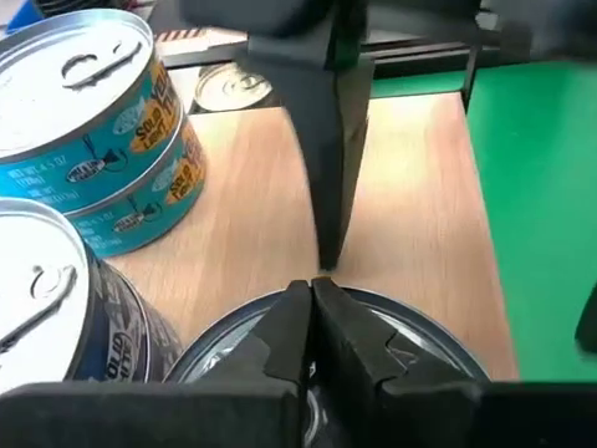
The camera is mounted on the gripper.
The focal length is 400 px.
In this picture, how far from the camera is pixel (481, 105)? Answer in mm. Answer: About 330 mm.
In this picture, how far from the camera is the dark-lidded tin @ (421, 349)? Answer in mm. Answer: About 69 mm.
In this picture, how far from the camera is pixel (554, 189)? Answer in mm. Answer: About 286 mm.
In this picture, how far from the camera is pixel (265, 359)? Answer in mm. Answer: About 64 mm.
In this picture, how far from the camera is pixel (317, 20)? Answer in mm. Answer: About 92 mm.
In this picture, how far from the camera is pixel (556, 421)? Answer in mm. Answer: About 37 mm.
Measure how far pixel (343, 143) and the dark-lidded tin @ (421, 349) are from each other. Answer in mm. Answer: About 59 mm.
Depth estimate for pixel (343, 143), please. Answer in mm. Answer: About 109 mm.
